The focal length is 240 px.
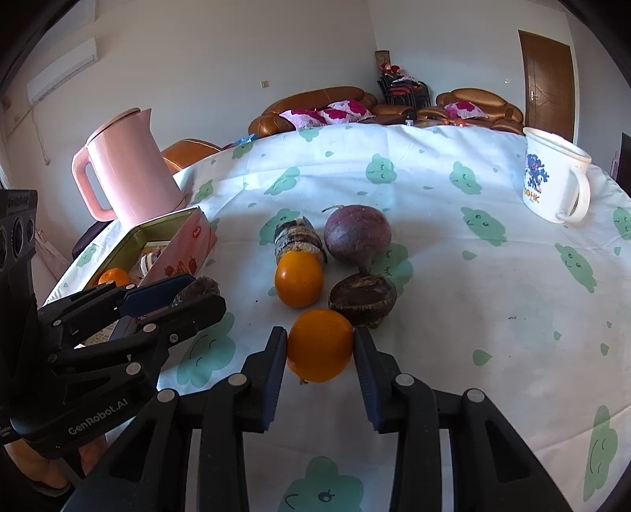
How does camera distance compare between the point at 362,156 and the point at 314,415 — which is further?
the point at 362,156

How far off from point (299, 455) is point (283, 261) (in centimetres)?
12.2

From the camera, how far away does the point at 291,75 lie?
2.298 meters

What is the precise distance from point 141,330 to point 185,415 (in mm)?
51

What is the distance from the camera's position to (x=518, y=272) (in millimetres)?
149

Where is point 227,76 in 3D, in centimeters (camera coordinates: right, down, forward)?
(-98.4, -212.0, 184.8)

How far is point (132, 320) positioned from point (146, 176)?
0.302 meters

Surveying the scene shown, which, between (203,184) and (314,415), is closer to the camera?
(314,415)

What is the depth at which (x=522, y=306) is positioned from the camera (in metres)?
0.128

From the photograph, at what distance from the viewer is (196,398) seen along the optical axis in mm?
69

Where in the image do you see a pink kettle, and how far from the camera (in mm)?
(130, 169), 283 mm

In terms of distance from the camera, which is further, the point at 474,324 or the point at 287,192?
the point at 287,192

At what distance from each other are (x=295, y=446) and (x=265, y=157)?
40.4 centimetres

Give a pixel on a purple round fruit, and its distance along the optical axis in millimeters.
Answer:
(358,232), 166 millimeters

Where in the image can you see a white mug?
(554, 177)

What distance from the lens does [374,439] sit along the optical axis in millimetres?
99

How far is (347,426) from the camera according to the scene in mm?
108

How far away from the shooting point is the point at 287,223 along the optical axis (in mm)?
197

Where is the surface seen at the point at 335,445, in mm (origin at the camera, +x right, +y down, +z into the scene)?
(9, 90, 101)

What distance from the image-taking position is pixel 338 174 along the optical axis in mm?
331
